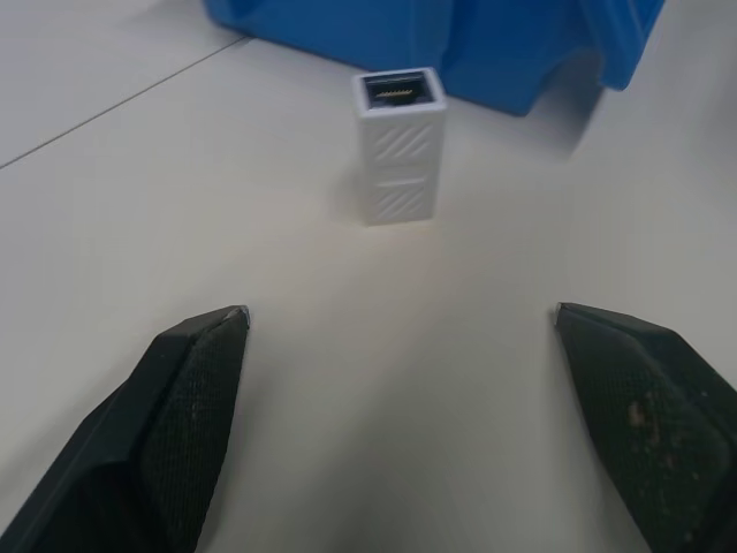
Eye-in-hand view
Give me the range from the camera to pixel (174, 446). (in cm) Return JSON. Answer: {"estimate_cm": 6.5}
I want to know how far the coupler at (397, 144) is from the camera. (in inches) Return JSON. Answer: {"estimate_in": 4.2}
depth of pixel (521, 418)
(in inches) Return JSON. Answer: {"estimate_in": 3.6}
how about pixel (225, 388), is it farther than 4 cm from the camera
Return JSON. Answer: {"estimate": true}
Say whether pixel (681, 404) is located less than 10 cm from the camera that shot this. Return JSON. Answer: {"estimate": true}
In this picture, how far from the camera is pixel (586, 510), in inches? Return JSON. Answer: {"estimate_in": 3.2}
